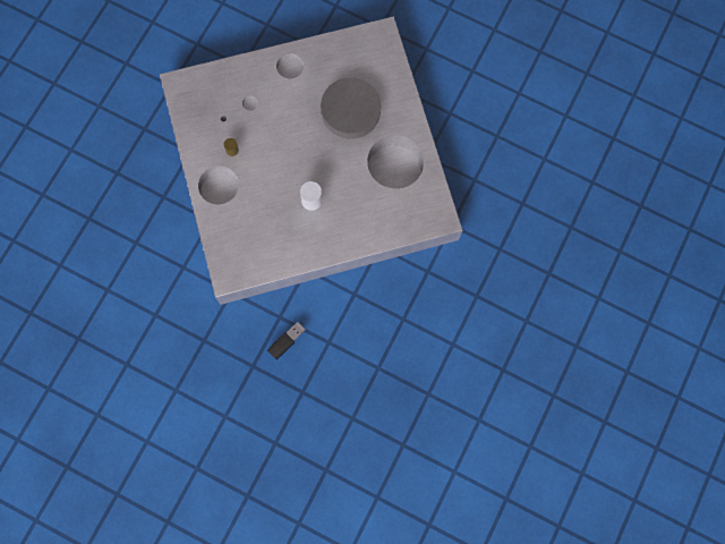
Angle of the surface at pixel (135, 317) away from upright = 90°
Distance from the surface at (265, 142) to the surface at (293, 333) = 0.15 meters
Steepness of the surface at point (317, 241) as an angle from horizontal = 0°
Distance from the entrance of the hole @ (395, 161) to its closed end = 0.02 meters
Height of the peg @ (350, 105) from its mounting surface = 0.01 meters
